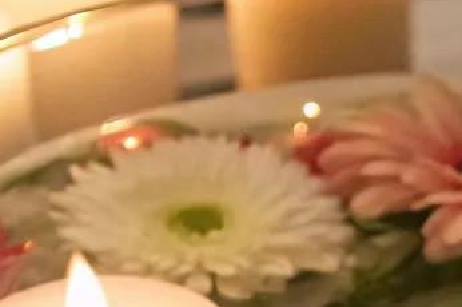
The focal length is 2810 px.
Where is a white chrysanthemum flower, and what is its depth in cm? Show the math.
Position in the image: (204, 216)
Edge pixels: (52, 202), (351, 231)
Apparent span = √((351 − 52)² + (231 − 202)²) = 300 px
True span ≈ 7.7 cm
Distance from the camera = focal length × true span ÷ apparent span = 2810 × 7.7 ÷ 300 = 72.1 cm
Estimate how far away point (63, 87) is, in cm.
77.0
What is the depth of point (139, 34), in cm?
77.0
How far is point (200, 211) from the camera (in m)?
0.722
